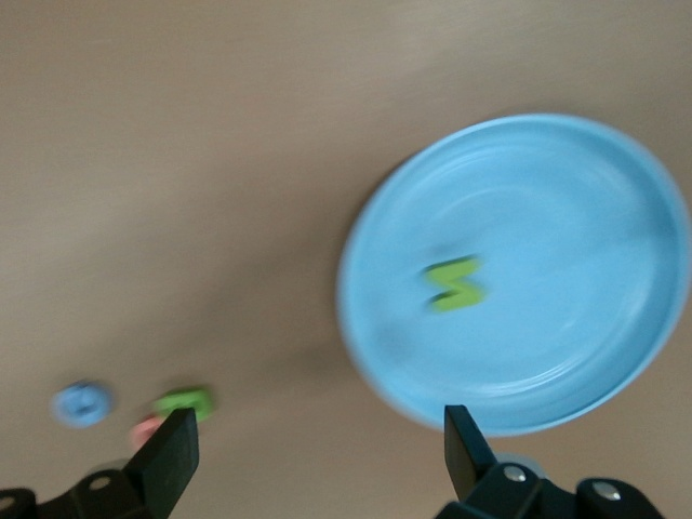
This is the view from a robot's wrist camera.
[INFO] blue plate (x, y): (562, 195)
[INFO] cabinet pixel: no cabinet in this image
